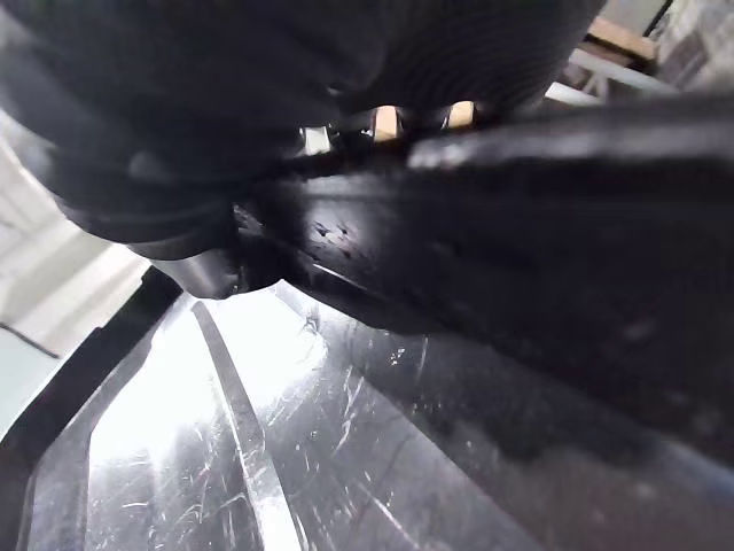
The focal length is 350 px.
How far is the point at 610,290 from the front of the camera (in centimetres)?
6.1

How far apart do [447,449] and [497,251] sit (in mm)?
59

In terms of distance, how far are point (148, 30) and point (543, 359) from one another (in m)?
0.073

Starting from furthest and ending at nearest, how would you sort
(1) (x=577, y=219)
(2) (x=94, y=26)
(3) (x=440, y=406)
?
(3) (x=440, y=406), (1) (x=577, y=219), (2) (x=94, y=26)

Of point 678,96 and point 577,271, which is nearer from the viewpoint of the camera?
point 678,96

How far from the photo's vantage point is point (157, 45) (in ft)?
0.126

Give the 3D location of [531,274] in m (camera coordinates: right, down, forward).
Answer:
(0.031, -0.002, 0.062)

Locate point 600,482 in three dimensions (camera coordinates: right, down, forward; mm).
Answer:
(52, 42, 76)

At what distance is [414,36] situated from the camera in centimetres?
4.5

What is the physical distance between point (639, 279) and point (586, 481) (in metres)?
0.046

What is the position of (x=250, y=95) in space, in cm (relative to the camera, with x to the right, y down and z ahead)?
(-1.4, -2.6, 4.7)

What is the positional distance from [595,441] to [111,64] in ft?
0.305

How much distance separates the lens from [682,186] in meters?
0.040

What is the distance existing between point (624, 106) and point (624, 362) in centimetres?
3.4

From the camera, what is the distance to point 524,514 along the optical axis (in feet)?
0.272

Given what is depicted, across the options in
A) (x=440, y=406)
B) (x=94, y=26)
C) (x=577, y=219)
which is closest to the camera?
(x=94, y=26)

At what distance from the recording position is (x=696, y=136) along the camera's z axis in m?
0.038

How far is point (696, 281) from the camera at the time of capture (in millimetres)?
57

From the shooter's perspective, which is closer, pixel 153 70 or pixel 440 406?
pixel 153 70

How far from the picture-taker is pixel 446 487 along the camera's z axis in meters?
0.096

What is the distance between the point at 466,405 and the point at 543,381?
22 millimetres

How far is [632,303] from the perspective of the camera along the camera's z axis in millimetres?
61

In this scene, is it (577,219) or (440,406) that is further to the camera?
(440,406)
